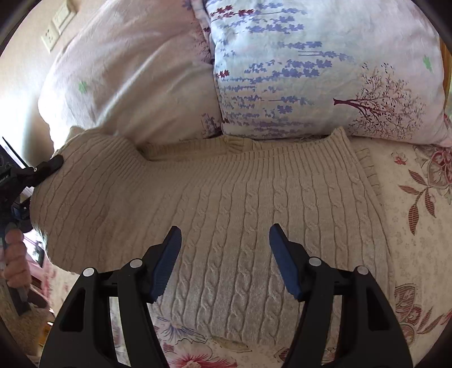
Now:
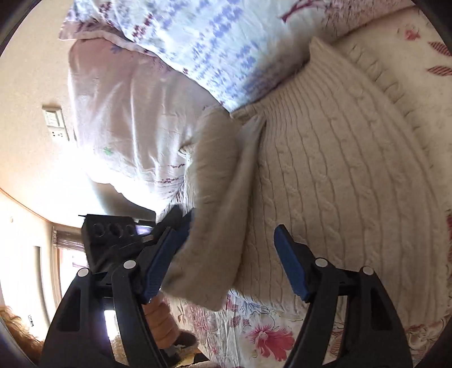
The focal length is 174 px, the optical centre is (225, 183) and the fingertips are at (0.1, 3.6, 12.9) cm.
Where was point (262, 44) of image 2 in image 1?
[307, 105]
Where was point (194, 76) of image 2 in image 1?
[228, 83]
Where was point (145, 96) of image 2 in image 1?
[166, 63]
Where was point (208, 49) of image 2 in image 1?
[265, 75]
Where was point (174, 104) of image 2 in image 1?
[183, 92]
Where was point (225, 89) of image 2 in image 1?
[244, 113]
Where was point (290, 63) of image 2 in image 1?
[309, 131]
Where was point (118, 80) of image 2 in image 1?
[160, 30]
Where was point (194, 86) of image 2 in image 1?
[211, 90]
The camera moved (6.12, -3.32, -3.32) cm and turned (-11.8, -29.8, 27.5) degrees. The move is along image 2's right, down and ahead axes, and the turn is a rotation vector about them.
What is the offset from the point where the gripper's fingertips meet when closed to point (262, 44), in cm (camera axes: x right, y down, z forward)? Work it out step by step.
Match in image 1: (307, 105)
Lens distortion: noticeable, but triangulation still works here
Corrected for the turn = (307, 105) rotated by (11.8, 29.8, -27.5) degrees = (397, -83)
Disparity in x = 397 − 262 = 135 px
Pixels from centre = 397 − 225 = 172 px
Depth = (focal length × move right − pixels from centre × move ahead) / disparity = (174 × 6.12 − 172 × (-3.32)) / 135 = (1064.88 − (-571.04)) / 135 = 1635.92 / 135 = 12.1 cm
Right of the camera ≈ 3.5 cm
Down from the camera ≈ -13.0 cm
From the fingertips = (right, down, depth) − fingertips = (3.5, -13.0, 12.1) − (0.1, 3.6, 12.9) = (3.4, -16.6, -0.8) cm
Between the fingers? no
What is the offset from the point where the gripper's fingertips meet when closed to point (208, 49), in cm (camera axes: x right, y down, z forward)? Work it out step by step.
Match in image 1: (265, 75)
Lens distortion: noticeable, but triangulation still works here
Corrected for the turn = (265, 75) rotated by (11.8, 29.8, -27.5) degrees = (300, -54)
Disparity in y = -54 − 49 = -103 px
Pixels from centre = -54 − 183 = -237 px
Depth = (focal length × move down − pixels from centre × move ahead) / disparity = (174 × (-3.32) − (-237) × (-3.32)) / (-103) = (-577.68 − 786.84) / (-103) = -1364.52 / (-103) = 13.2 cm
Right of the camera ≈ -1.7 cm
Down from the camera ≈ -13.0 cm
From the fingertips = (right, down, depth) − fingertips = (-1.7, -13.0, 13.2) − (0.1, 3.6, 12.9) = (-1.8, -16.6, 0.3) cm
Between the fingers? no
